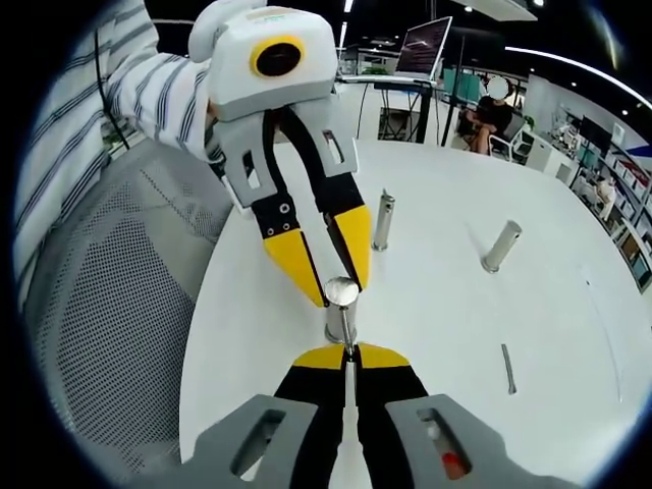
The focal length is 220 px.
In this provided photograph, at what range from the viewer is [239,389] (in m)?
0.128

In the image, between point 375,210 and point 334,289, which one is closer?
point 334,289

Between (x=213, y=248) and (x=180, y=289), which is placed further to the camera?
(x=213, y=248)

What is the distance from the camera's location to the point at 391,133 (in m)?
2.152

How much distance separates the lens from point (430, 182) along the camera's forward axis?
347 mm

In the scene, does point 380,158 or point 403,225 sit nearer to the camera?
point 403,225

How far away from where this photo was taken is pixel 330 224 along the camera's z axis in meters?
0.123

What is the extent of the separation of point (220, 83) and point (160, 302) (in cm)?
22.0

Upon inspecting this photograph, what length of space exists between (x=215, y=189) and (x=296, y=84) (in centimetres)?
24.2

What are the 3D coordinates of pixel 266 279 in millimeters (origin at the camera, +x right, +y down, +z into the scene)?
(-73, 30, 203)

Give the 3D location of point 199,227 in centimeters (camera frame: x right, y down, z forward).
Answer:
(-18.8, -2.8, 24.2)

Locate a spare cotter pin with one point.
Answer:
(508, 370)

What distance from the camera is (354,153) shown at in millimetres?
124

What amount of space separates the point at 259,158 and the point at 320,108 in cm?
5.3

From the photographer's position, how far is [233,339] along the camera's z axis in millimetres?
158

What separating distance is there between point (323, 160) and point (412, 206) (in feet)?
0.683

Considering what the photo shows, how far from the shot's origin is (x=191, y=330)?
0.519 ft

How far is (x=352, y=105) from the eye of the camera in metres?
1.597
